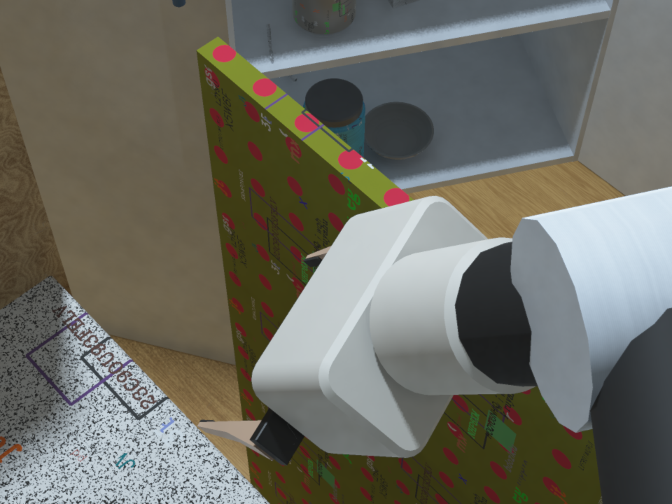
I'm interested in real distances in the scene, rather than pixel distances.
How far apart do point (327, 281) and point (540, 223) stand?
162 millimetres

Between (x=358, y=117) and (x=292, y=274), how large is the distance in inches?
26.80

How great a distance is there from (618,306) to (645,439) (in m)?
0.039

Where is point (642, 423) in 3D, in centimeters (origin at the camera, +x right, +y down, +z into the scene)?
(8.0, 4.5, 32.8)

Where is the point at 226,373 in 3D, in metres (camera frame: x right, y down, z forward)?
(-0.140, 0.155, 1.601)

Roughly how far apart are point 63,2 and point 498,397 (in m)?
0.556

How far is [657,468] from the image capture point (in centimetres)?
31.8

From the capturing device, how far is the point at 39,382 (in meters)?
0.853

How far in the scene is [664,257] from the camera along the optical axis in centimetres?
35.0

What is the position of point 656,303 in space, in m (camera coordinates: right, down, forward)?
(0.088, 0.014, 0.346)

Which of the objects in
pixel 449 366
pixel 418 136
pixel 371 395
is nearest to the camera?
pixel 449 366

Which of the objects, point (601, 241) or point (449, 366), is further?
point (449, 366)

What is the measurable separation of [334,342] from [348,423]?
3.2cm

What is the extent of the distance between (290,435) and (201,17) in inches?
25.52

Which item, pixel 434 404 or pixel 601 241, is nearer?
pixel 601 241

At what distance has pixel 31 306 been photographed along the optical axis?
0.887 metres

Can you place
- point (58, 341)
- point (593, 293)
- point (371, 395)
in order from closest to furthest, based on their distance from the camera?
point (593, 293)
point (371, 395)
point (58, 341)

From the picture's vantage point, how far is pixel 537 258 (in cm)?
37.2

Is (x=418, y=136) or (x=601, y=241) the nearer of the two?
(x=601, y=241)

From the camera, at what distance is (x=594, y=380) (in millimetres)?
346

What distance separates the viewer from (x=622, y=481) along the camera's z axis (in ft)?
1.067

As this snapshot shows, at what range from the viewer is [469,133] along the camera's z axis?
5.941ft

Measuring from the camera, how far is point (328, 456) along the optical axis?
3.951 feet
